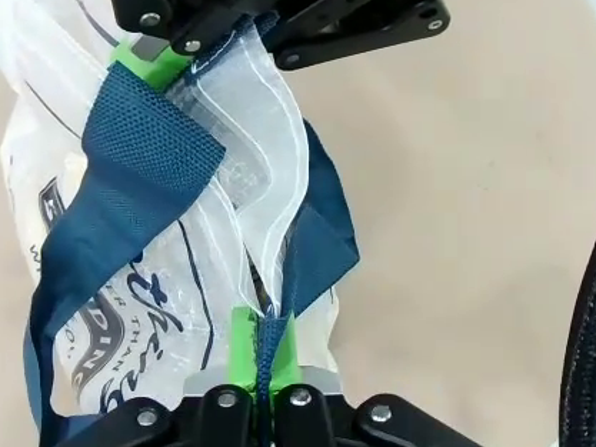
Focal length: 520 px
> Measured from the camera, is the spot at pixel [215, 220] farther than the spot at pixel [479, 200]?
nope
> Measured from the camera, is the spot at pixel [472, 147] farther than the spot at pixel [272, 247]?
yep
> Measured from the camera, is the spot at pixel [402, 210] farther than the spot at pixel [266, 243]?
yep
> At what distance from the camera does the spot at pixel [509, 149] appear? No need to be exact.
52 centimeters
